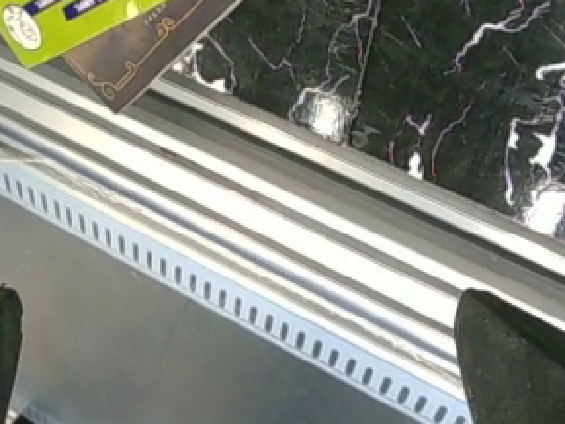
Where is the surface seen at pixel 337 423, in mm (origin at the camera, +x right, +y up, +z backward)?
(35, -137, -500)

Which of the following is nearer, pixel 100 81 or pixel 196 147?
pixel 100 81

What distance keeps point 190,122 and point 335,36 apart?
109mm

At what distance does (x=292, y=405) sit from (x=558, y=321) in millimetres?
217

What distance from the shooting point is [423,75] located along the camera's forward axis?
1.004 feet

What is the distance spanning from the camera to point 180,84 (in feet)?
1.243

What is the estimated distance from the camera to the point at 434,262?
0.366m

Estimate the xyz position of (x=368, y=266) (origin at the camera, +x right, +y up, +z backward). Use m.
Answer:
(0.043, -0.028, -0.391)

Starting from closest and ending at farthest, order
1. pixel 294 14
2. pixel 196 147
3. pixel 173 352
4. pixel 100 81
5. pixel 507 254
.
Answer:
pixel 294 14
pixel 507 254
pixel 100 81
pixel 196 147
pixel 173 352

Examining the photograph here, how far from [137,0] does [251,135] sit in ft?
0.340

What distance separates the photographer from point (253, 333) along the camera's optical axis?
483mm

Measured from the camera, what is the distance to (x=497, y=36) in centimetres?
28.1

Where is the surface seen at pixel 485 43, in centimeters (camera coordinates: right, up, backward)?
(7.5, 6.2, -28.5)

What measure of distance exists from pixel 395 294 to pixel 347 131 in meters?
0.097

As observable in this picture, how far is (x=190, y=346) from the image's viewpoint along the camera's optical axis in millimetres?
533

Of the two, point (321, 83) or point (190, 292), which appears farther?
point (190, 292)

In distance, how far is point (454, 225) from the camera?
350 millimetres

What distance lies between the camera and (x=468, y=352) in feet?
0.470

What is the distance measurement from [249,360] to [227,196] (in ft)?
0.462

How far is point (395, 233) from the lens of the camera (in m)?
0.374

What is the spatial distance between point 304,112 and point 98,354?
0.354 meters

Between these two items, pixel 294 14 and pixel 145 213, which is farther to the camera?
pixel 145 213

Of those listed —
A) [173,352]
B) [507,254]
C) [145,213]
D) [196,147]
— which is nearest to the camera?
[507,254]
